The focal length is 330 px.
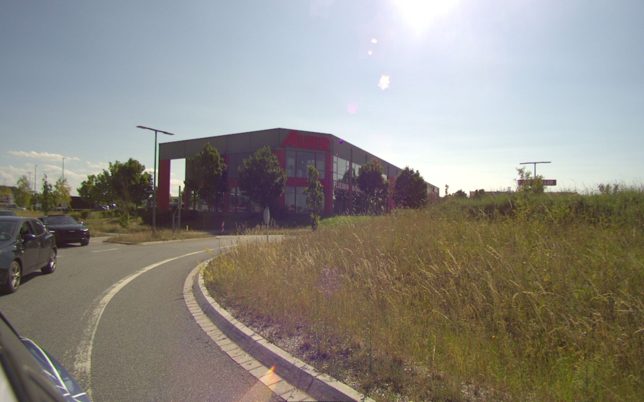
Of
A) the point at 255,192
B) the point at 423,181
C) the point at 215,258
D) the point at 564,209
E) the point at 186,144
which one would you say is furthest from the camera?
the point at 423,181

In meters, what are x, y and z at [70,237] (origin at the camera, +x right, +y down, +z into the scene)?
(-12.91, 1.90, 17.52)

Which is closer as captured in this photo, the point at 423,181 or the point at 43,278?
the point at 43,278

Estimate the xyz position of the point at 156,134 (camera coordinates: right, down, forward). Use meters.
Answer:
(-10.62, -4.23, 22.10)

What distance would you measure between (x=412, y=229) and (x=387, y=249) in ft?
7.33

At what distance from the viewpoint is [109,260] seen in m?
11.2

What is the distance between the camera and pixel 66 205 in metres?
62.9

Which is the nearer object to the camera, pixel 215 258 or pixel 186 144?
pixel 215 258

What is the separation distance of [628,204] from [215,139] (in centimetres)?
4677

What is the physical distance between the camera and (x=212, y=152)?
39.3 metres

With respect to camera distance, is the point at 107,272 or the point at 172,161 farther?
the point at 172,161

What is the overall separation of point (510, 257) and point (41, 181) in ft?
169

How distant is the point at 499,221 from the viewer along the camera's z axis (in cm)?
741

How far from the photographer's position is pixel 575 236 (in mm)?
5802

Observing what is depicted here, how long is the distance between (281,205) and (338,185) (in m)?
9.79

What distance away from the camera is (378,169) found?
40.2 meters

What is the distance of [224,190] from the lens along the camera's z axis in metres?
38.5

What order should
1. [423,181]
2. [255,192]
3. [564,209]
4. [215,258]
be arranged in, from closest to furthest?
[564,209] < [215,258] < [255,192] < [423,181]

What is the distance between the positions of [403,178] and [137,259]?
51828 millimetres

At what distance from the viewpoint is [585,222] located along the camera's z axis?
6.75 m

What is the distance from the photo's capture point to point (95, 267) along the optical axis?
31.5 feet

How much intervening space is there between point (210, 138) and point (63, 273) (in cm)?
4177

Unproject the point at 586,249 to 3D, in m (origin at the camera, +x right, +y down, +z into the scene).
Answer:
(4.40, 0.78, 5.47)
